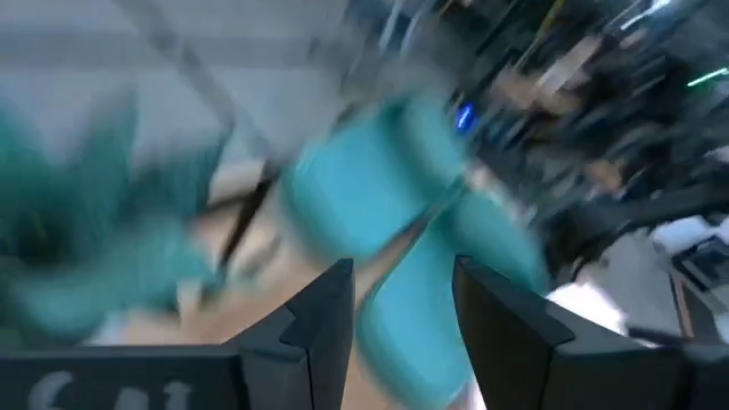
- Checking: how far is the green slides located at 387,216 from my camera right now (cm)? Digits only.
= 25.3
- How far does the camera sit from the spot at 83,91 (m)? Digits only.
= 1.434
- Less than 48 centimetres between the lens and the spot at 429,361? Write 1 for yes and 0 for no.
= 1
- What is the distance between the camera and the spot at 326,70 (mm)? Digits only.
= 2691
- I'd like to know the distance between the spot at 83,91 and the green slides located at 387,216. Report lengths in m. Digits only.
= 1.701
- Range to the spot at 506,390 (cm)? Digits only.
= 7.4
